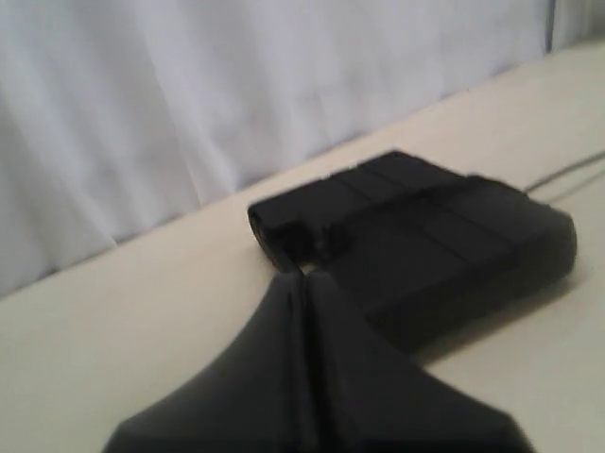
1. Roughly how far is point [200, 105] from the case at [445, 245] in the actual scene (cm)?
approx. 41.6 centimetres
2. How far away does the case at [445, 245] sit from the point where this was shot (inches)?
approx. 14.5 inches
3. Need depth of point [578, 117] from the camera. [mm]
approx. 672 millimetres
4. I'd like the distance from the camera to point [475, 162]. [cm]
approx. 62.3 centimetres
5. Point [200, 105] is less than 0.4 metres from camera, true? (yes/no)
no
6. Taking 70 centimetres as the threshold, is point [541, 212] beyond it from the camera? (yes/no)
no
